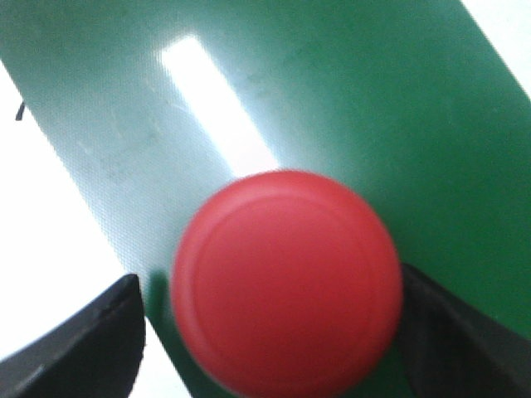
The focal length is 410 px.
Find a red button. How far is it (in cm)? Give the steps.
Pixel: (286, 279)
Opposite edges: (172, 284), (401, 284)
Size in the image = 401 − 172 = 229 px
Actual size ≈ 5.6 cm
Distance from the camera = focal length × actual size ÷ size in the image = 410 × 5.6 ÷ 229 = 10.0 cm
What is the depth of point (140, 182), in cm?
14.2
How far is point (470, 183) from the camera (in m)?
0.137
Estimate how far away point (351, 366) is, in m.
0.095
